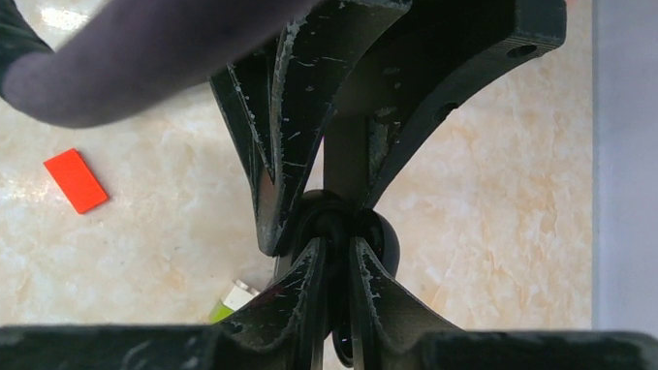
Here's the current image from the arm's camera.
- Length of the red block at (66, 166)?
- about 0.05 metres
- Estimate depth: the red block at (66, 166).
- about 0.34 metres
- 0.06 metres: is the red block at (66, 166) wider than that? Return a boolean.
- false
